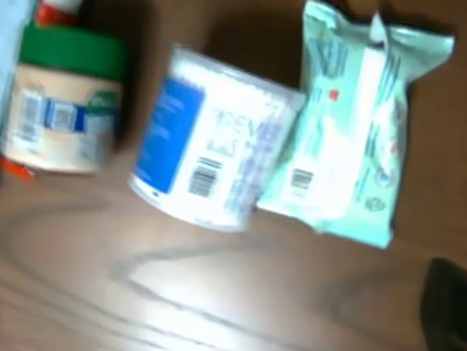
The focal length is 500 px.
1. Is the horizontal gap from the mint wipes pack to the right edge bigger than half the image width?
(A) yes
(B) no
(B)
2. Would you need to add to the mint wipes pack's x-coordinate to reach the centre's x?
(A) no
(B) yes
(A)
